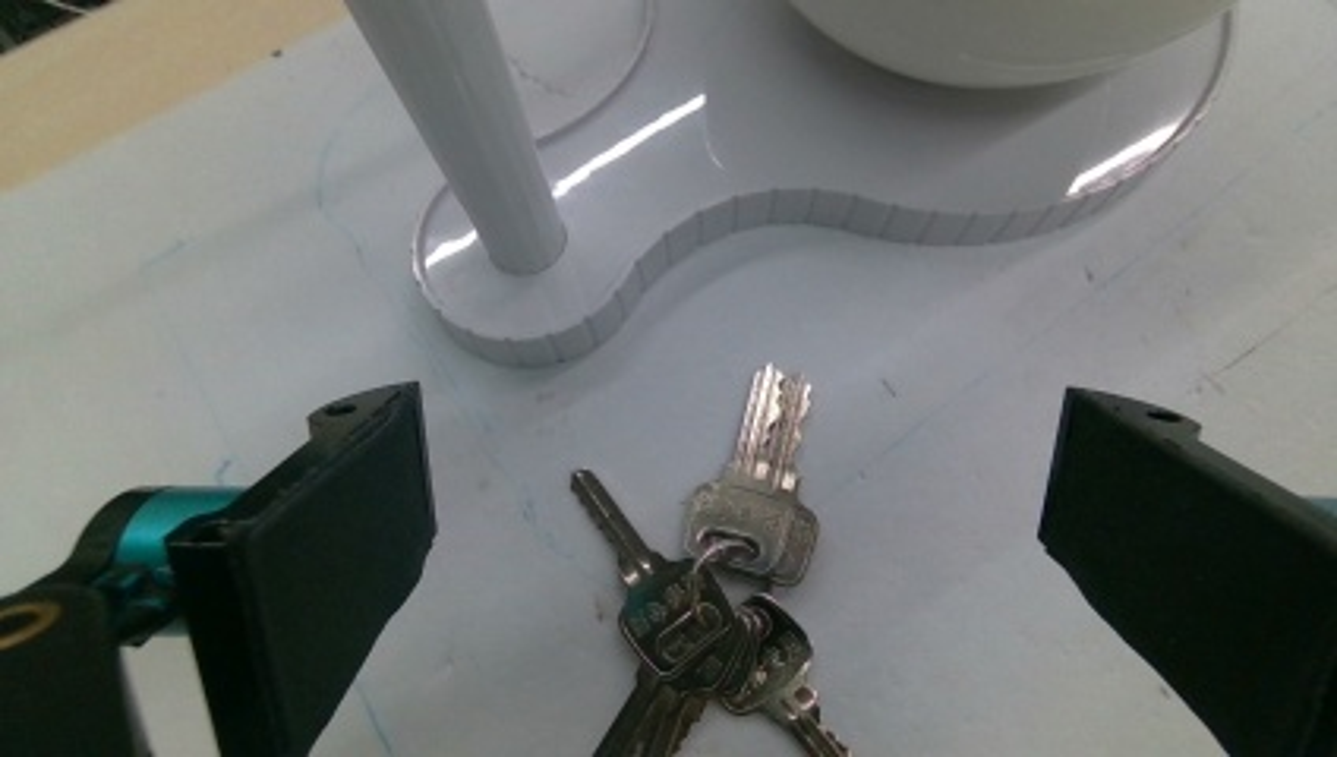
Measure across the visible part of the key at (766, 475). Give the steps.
Real size ~ 5.1 cm
Endpoints: (735, 570), (800, 375)
Size in the image = sqrt((800 - 735)**2 + (570 - 375)**2) = 206 px
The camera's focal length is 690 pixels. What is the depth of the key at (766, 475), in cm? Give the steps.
Depth = focal length * real size / size in the image = 690 * 5.1 / 206 = 17.1 cm
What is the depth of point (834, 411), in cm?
17.3
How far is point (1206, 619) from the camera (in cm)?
7.1
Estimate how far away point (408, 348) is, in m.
0.182
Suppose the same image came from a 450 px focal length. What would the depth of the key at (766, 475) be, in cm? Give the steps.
Depth = focal length * real size / size in the image = 450 * 5.1 / 206 = 11.1 cm
